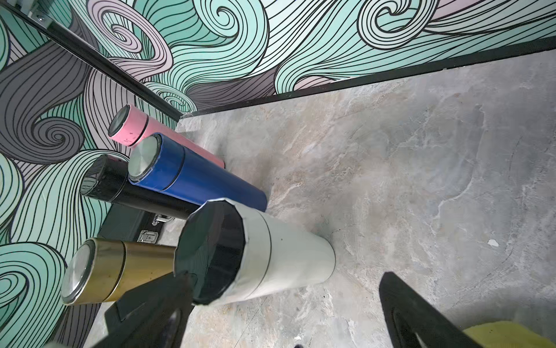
Estimate the camera's range to the surface at (481, 83).
1) 29.3 cm
2) 19.7 cm
Answer: 1)
The thermos located at (285, 256) vs the surface at (478, 28), which is nearer the lens?
1) the surface at (478, 28)
2) the thermos located at (285, 256)
Answer: 2)
What distance separates the surface at (285, 40) from the camera?
1) 40.5 cm
2) 24.0 cm
Answer: 1)
Who is nearer to the camera, the surface at (52, 142) or the surface at (241, 228)?
1) the surface at (241, 228)
2) the surface at (52, 142)
Answer: 1)
depth from camera for the surface at (270, 244)
1) 7.7 cm
2) 35.5 cm
3) 16.6 cm
Answer: 3)
